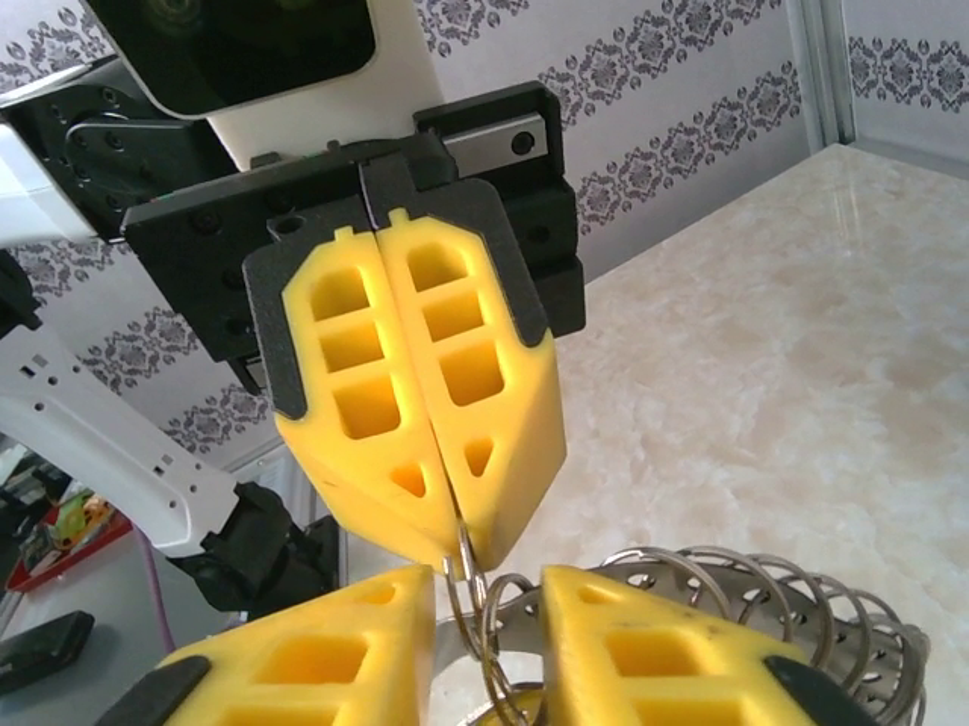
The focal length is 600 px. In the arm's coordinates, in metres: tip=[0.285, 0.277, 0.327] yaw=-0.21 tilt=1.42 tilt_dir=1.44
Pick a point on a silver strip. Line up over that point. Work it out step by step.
Silver strip: pixel (482, 150)
Where the gripper would land: (488, 594)
Gap right in the image ≈ 0.018 m
Gap up in the image ≈ 0.094 m
Image right, in the arm's axes = (cos(yaw), sin(yaw)) = (cos(-0.21), sin(-0.21)) = (0.978, -0.208)
Image up, in the arm's axes = (-sin(yaw), cos(yaw)) = (0.208, 0.978)
Move = gap right · image right + gap up · image up = 0.018 · (0.978, -0.208) + 0.094 · (0.208, 0.978) = (0.037, 0.088) m
Goal = tip + move = (0.285, 0.277) + (0.037, 0.088) = (0.322, 0.365) m
Length of the move = √(0.037² + 0.088²) = 0.095 m
Lined up before the move (within 0.02 m)? 0.095 ≥ 0.02, so no
